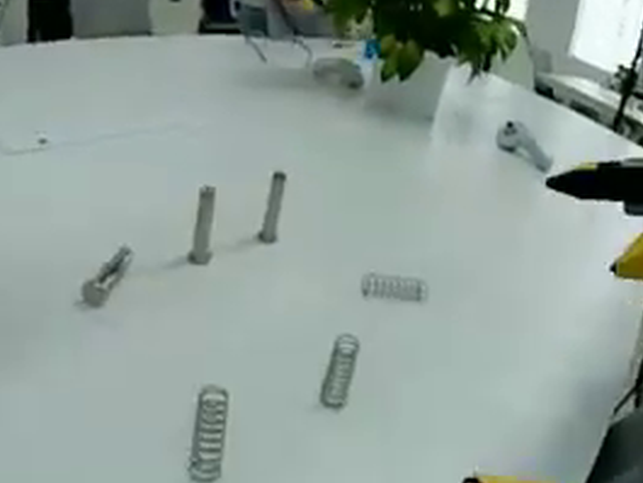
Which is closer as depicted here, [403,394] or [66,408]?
[66,408]

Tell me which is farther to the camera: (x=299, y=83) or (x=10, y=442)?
(x=299, y=83)

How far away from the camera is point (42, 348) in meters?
0.260

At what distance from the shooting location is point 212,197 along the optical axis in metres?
0.352

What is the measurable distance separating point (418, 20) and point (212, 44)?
0.595 m

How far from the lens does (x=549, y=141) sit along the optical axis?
1.098 m

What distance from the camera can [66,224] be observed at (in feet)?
1.232

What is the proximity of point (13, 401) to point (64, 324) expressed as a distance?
0.070 metres

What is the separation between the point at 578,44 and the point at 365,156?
5.497 meters

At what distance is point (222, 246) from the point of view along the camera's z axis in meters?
0.403

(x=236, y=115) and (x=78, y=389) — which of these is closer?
(x=78, y=389)

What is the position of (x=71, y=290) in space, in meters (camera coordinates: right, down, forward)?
(-0.165, 0.033, 0.312)

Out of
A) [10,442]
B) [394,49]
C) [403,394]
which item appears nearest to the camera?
[10,442]

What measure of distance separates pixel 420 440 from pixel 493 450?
5.1 cm

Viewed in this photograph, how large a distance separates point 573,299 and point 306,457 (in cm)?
34.9

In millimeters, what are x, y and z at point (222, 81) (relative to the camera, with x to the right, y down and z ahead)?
(-168, -287, 875)

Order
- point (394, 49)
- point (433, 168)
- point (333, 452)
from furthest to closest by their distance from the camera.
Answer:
point (394, 49), point (433, 168), point (333, 452)

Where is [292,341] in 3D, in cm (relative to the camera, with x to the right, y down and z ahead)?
(-1.8, 6.3, 32.6)

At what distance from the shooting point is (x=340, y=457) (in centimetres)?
25.6

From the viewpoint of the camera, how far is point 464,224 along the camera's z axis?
1.829ft

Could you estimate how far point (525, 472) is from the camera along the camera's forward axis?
275mm

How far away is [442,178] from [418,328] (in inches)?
13.76

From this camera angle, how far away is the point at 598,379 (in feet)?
1.221
